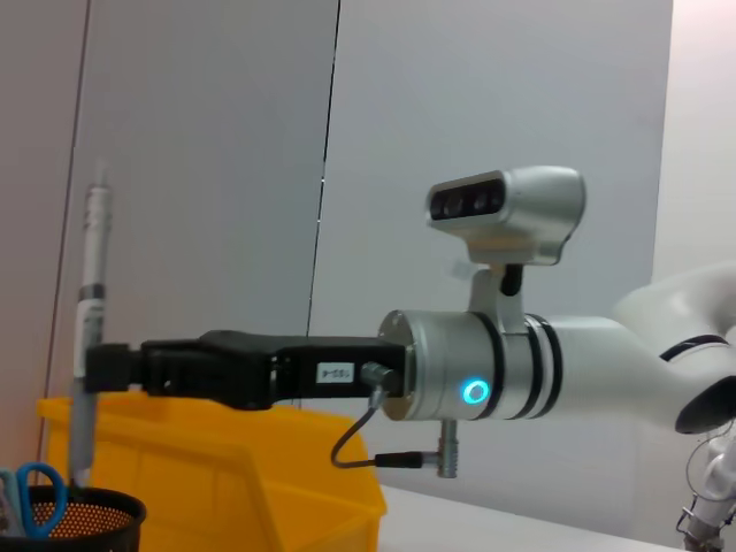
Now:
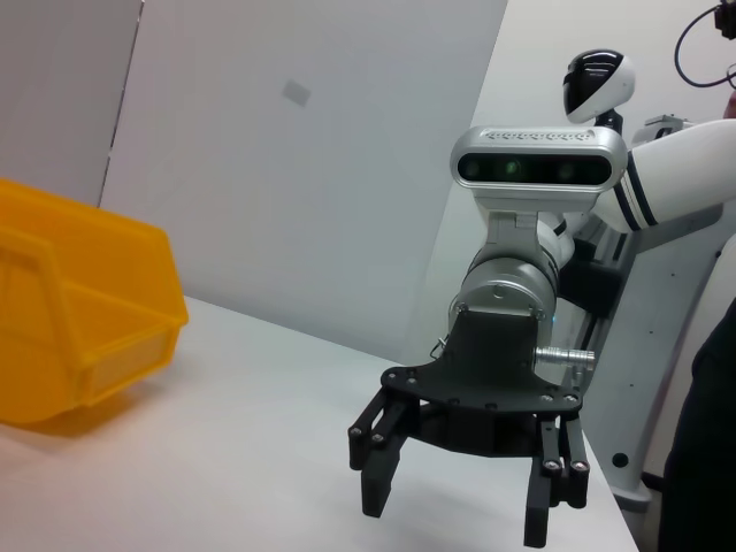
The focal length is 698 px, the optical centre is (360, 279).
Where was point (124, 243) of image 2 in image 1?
[319, 437]
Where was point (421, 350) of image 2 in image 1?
[662, 524]
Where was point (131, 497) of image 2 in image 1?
out of view
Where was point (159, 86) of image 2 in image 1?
[339, 290]
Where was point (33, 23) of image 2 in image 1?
[229, 258]
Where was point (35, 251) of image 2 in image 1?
[238, 454]
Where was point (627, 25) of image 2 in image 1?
out of view
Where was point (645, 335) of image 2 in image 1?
out of view
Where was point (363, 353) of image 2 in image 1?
[584, 530]
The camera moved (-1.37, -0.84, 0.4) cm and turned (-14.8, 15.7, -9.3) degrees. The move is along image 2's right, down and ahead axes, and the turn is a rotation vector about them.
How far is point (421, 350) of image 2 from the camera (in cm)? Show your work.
Match in image 1: (662, 524)
Lens distortion: small
Without the rotation = (662, 524) rotated by (14.8, -15.7, 9.3) degrees = (420, 350)
Disparity in x = 420 - 421 = -1 px, too small to triangulate
Depth by eye ≈ 228.1 cm
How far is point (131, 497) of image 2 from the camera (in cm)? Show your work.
Match in image 1: out of view, so can't triangulate
Depth by eye ≈ 39.3 cm
